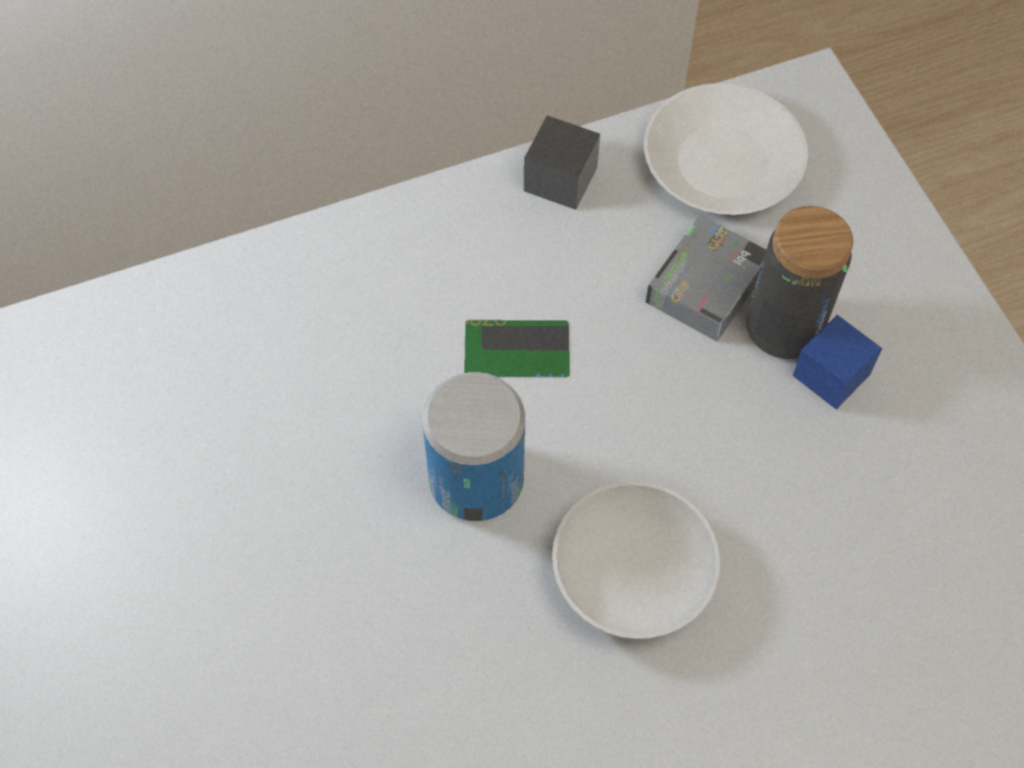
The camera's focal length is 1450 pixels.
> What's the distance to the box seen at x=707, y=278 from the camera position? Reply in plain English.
About 1185 mm.
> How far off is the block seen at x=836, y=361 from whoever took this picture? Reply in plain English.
Looks like 1128 mm.
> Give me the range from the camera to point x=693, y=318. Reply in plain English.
Roughly 1180 mm from the viewpoint.
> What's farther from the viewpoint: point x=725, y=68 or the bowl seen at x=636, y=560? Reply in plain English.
Point x=725, y=68 is farther.
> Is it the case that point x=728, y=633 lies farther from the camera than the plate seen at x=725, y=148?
no
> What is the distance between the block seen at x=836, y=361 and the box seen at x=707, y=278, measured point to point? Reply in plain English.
About 129 mm apart.
